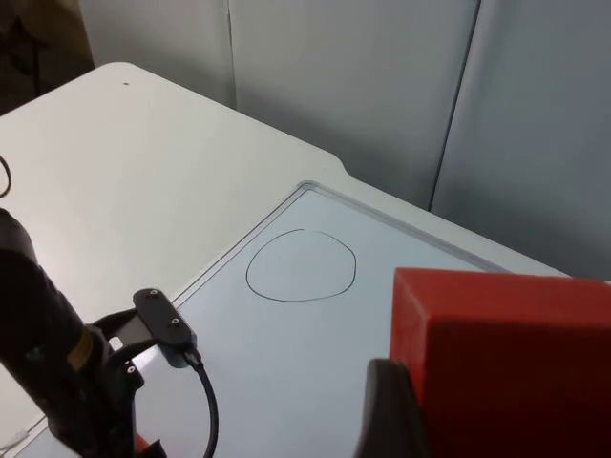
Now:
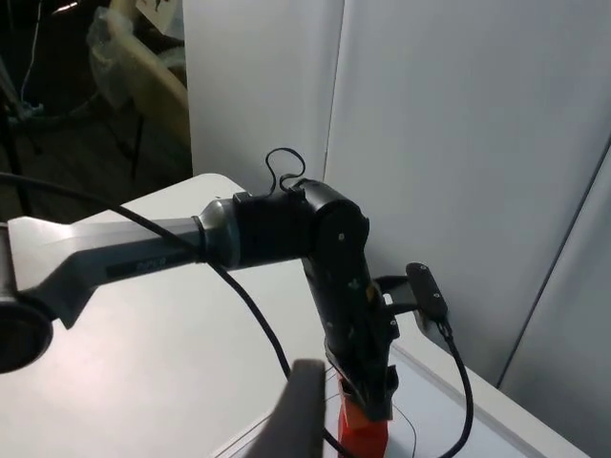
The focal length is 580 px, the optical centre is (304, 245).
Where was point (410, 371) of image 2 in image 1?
[344, 207]
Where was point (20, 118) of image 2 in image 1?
out of view
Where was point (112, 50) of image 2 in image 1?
out of view
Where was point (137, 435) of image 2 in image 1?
[86, 303]
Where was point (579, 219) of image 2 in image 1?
[478, 18]
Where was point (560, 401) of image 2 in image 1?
[485, 210]
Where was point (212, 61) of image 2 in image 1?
out of view
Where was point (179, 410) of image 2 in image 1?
[124, 276]
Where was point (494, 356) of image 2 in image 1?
[420, 184]
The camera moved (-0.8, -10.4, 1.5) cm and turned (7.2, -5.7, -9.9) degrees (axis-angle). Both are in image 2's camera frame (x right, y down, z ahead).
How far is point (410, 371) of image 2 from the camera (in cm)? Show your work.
In image 1: (344, 207)
Lens distortion: small
Without the rotation = (344, 207) rotated by (-7.2, 5.7, 9.9) degrees = (402, 292)
Disparity in y = 292 − 371 = -79 px
Pixels from centre = 292 − 245 = 47 px
Depth = (focal length × move down − pixels from centre × move ahead) / disparity = (580 × (-10.4) − 47 × 1.5) / (-79) = (-6032 − 70.5) / (-79) = -6102.5 / (-79) = 77.2 cm
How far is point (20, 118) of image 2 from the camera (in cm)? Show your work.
In image 1: out of view, so can't triangulate
Depth by eye ≈ 277.9 cm
